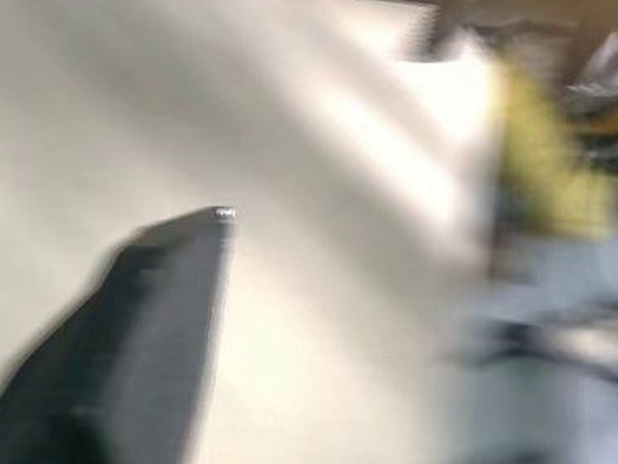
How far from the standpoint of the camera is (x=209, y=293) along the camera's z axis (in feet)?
0.313

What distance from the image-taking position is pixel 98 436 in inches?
2.60

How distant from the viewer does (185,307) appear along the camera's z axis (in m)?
0.085

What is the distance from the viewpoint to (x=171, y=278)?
3.15 inches

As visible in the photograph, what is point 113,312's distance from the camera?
7.3 cm

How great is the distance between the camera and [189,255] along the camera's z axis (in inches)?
3.44

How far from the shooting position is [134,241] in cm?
8.4

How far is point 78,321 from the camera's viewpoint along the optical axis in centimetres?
7.2
